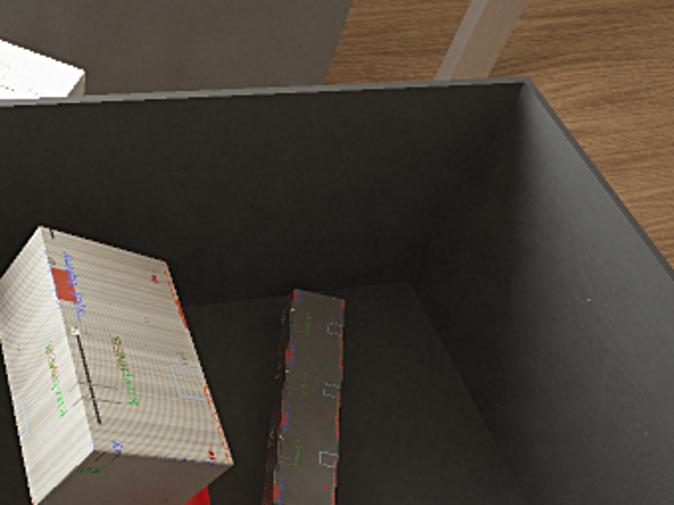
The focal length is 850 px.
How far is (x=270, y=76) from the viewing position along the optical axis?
1.141 meters

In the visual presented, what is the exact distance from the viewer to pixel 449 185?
73.0cm

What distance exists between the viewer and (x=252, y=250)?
0.695 metres

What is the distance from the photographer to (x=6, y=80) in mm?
570

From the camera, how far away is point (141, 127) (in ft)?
1.824

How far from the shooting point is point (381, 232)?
2.441 ft
